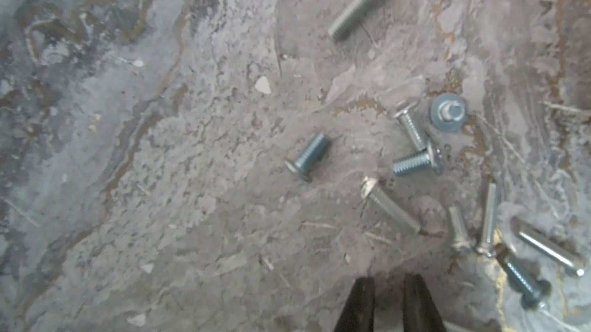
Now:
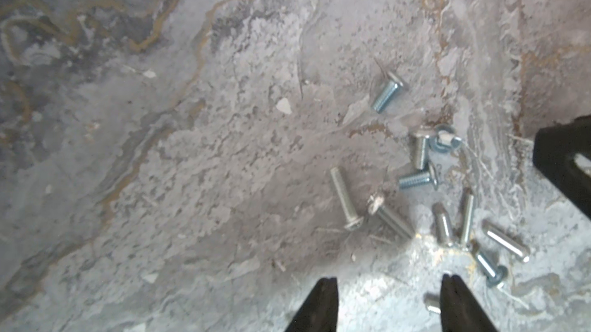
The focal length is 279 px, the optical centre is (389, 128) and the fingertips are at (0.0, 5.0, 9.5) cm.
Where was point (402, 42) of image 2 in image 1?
out of view
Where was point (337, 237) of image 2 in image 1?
[327, 234]
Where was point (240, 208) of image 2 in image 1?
[224, 198]
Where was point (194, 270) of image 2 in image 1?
[184, 262]
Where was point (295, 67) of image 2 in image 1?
[272, 41]
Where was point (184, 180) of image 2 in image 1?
[172, 169]
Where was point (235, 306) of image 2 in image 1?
[225, 305]
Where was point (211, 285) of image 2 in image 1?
[201, 279]
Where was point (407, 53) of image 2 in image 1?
[397, 11]
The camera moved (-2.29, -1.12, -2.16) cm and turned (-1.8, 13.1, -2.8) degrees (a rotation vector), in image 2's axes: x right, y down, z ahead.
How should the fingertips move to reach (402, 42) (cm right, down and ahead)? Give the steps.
Match in image 1: out of view, so can't triangulate
Depth by eye ~ 10.8 cm
Right of the camera ~ 0.5 cm
Down from the camera ~ -3.1 cm
From the fingertips = (right, down, depth) - fingertips = (0.5, -3.1, 10.8) - (0.0, 5.0, 9.5) = (0.5, -8.1, 1.3) cm
Is that point where the fingertips would close? no
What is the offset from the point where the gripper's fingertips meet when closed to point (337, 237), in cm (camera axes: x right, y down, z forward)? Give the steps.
Match in image 1: (327, 234)
Lens distortion: small
Without the rotation = (327, 234) rotated by (1.8, -13.1, 2.8) degrees = (251, 228)
Disparity in x = 251 - 337 = -86 px
Pixels from centre = 251 - 389 = -138 px
Depth = (focal length * move right - pixels from centre * move ahead) / disparity = (279 * (-2.29) - (-138) * (-2.16)) / (-86) = (-638.91 - 298.08) / (-86) = -936.99 / (-86) = 10.9 cm
Right of the camera ~ -2.0 cm
Down from the camera ~ 4.0 cm
From the fingertips = (right, down, depth) - fingertips = (-2.0, 4.0, 10.9) - (0.0, 5.0, 9.5) = (-2.0, -1.0, 1.4) cm
Is that point where the fingertips would close? no
